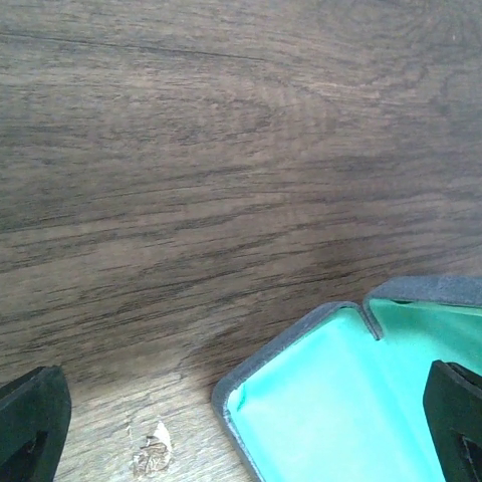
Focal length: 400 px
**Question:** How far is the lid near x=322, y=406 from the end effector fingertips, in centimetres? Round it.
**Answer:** 7 centimetres

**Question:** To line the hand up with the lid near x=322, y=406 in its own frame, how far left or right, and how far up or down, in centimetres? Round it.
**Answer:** 3 centimetres to the right, then 5 centimetres down

